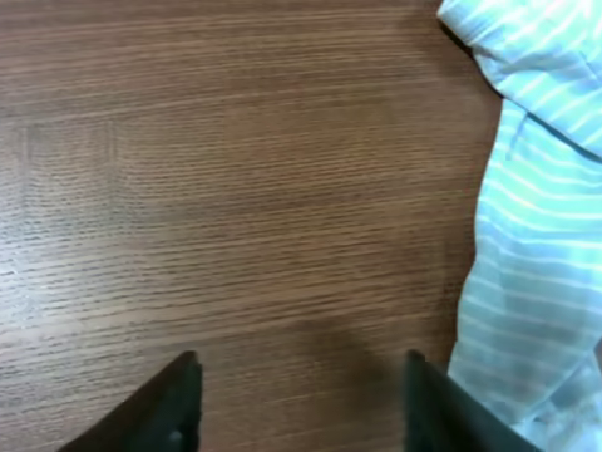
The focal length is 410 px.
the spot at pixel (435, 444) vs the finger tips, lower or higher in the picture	lower
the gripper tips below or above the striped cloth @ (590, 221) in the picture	below
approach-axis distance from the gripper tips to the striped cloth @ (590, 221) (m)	0.115
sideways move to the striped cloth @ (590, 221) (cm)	right by 14.5
